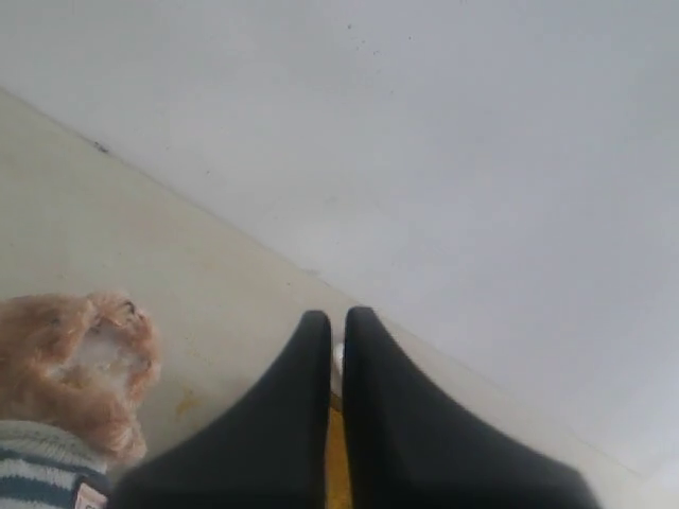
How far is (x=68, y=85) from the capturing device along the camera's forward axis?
1.796 ft

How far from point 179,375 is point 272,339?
0.154 metres

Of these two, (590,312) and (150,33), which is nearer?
(150,33)

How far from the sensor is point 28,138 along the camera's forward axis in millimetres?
520

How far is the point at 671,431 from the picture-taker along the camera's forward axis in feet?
3.770

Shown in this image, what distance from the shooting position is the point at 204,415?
45.4 cm

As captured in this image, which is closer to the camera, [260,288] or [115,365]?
[115,365]

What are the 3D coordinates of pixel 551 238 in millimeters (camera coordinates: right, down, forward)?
(306, 10, 752)

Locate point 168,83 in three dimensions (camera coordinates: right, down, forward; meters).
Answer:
(-0.180, -0.157, 0.559)

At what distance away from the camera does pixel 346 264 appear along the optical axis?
763 mm

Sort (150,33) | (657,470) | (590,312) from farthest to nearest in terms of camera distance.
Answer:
(657,470)
(590,312)
(150,33)

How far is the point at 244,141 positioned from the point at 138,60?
0.456 feet

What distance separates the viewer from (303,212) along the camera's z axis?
69.4 centimetres

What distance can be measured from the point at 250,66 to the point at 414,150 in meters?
0.220

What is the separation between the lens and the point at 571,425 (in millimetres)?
1095

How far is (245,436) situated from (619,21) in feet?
2.092

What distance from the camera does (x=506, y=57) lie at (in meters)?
0.579

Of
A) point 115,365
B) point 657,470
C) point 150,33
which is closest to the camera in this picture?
point 115,365

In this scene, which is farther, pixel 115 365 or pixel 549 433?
pixel 549 433

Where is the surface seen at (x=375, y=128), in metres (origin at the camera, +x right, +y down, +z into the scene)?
(0.045, -0.122, 0.623)

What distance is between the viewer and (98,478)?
10.36 inches

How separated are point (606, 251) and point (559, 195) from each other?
0.146 meters

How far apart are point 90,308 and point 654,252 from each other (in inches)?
31.02
